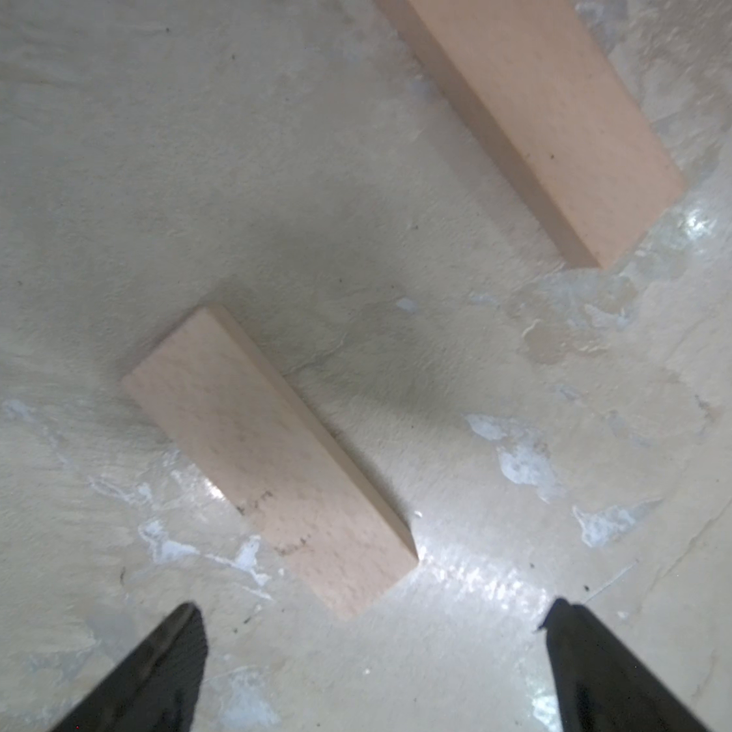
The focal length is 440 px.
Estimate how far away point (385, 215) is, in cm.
12.1
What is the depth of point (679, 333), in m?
0.135
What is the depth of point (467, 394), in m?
0.133
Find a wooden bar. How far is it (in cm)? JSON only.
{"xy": [209, 388], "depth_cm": 11.3}
